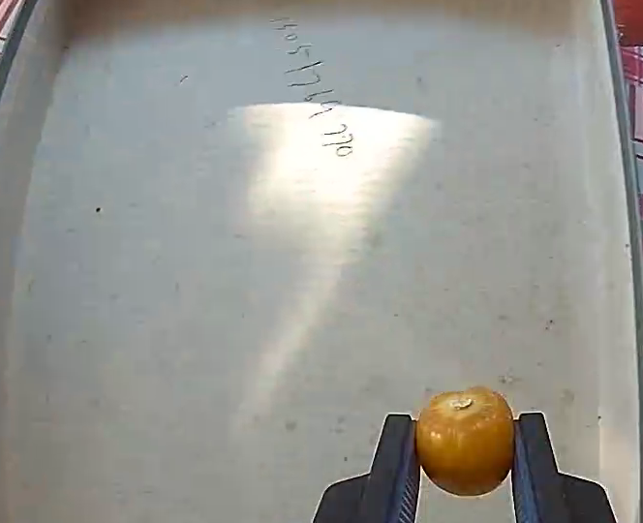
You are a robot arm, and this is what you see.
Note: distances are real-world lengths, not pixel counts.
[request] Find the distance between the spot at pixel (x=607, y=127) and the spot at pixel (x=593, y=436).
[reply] 10.0 cm.
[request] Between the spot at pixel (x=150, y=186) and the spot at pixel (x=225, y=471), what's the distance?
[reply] 9.7 cm.
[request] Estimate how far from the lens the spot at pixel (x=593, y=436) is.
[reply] 16.6 cm.
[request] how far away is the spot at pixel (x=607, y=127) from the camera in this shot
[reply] 17.2 cm.
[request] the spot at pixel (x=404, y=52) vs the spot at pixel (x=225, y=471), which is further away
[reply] The spot at pixel (x=404, y=52).
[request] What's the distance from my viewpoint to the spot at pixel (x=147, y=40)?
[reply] 21.7 cm.
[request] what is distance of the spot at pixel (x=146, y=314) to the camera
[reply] 19.0 cm.
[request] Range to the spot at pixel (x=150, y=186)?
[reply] 20.1 cm.
